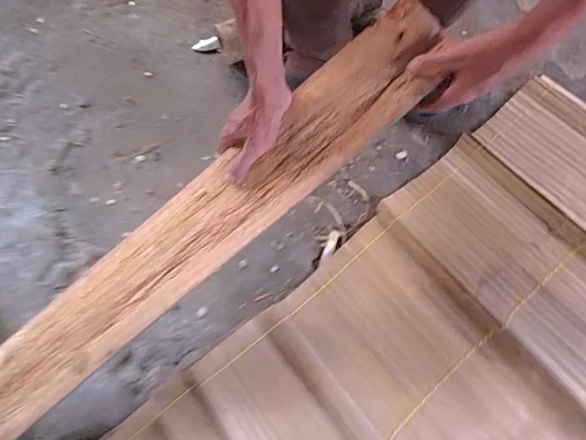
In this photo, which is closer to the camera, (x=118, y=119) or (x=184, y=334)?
(x=184, y=334)

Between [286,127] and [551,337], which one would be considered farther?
[551,337]

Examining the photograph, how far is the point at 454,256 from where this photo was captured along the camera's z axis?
0.696m

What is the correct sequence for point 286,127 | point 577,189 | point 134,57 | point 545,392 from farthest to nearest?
point 134,57, point 577,189, point 545,392, point 286,127

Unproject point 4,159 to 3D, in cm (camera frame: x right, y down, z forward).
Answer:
(-56.8, -12.1, 77.7)

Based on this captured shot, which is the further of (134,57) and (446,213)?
(134,57)

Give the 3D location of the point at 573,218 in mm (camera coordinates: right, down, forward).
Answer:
(471, -6, 697)

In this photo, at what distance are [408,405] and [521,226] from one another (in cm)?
34.6

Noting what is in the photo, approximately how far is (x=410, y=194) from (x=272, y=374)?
38.1 cm

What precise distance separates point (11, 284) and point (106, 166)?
262mm

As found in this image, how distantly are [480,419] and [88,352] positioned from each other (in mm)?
562

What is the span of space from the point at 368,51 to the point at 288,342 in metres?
0.454

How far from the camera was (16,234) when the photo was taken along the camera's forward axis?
738mm

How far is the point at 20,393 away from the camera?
0.586 m

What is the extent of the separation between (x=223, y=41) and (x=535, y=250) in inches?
26.50

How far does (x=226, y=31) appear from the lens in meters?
0.751

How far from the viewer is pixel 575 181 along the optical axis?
72.3 centimetres

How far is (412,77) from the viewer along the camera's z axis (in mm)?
478

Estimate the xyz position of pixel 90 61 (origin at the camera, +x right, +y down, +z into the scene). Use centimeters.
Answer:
(-43.0, -33.6, 81.5)

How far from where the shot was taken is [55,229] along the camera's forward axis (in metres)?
0.736

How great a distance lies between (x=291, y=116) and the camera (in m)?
0.507

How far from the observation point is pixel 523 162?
2.426ft

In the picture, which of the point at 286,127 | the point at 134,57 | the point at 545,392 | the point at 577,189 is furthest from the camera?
the point at 134,57
